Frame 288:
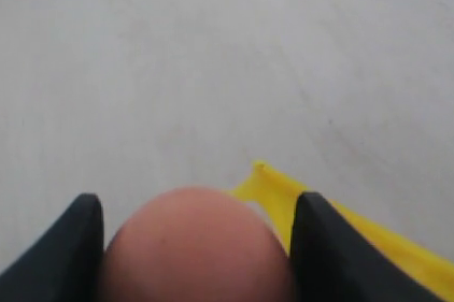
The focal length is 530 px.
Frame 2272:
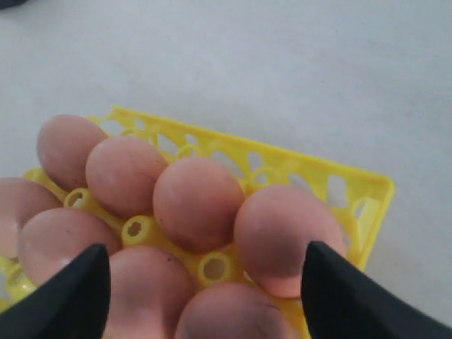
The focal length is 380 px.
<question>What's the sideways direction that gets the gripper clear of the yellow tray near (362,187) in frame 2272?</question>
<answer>Left</answer>
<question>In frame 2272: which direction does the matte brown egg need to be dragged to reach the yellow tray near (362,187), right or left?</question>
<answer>Right</answer>
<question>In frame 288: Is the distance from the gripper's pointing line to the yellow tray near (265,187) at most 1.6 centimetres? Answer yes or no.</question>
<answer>No</answer>
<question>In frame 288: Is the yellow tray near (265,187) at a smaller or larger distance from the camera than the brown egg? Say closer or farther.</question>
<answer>Farther</answer>
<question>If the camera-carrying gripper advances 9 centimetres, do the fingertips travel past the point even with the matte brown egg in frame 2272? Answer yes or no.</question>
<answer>Yes</answer>
